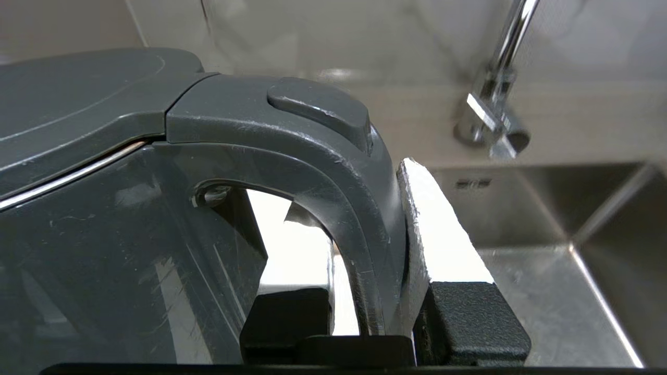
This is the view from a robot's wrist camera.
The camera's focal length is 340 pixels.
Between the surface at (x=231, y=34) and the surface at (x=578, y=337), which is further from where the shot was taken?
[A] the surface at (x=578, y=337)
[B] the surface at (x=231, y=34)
[A]
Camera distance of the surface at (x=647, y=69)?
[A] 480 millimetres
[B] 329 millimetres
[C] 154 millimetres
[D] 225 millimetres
[A]
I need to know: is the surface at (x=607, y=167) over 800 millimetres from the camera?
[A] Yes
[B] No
[B]
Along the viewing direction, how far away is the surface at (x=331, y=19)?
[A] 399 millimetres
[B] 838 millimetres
[A]
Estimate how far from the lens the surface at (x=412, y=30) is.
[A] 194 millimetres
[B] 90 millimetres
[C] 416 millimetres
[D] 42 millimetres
[C]
